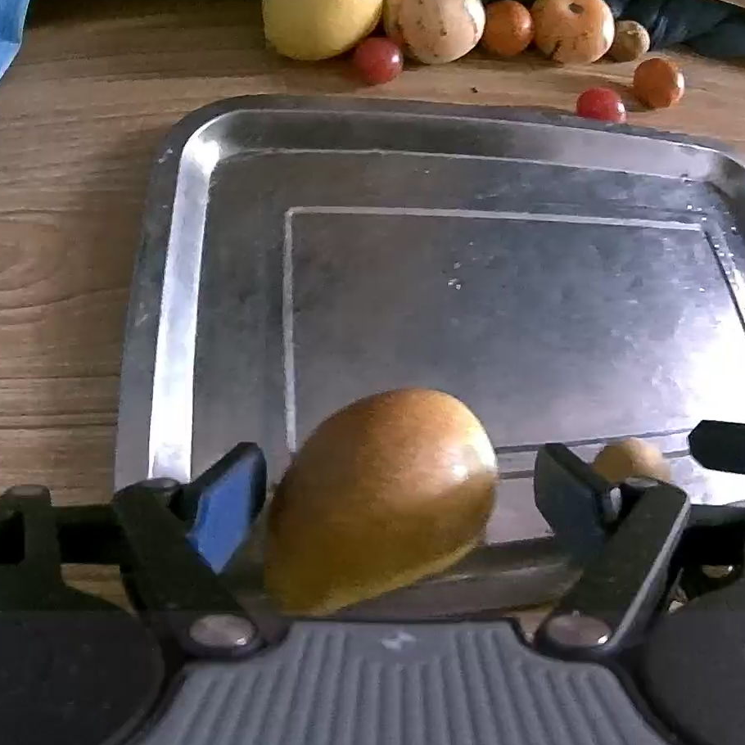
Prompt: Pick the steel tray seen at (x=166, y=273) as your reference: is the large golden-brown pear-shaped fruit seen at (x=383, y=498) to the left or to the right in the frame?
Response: Right

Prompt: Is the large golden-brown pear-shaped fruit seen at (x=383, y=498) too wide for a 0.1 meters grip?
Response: No

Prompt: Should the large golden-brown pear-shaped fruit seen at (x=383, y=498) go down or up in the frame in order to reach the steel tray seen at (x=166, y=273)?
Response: Up

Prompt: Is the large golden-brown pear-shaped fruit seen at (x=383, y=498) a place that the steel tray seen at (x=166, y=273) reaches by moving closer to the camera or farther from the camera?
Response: Closer

